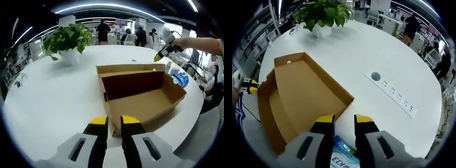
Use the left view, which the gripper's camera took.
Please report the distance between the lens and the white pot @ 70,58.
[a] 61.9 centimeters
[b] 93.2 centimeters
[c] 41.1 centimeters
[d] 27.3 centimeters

c

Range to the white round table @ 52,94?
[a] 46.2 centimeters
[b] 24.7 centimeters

b

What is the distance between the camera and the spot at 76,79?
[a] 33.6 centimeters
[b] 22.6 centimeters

a

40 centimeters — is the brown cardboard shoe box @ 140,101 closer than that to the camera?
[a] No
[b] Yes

b

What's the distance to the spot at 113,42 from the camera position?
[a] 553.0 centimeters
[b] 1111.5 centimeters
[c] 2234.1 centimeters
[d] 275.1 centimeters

d

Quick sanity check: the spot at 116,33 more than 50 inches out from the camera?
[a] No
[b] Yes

b

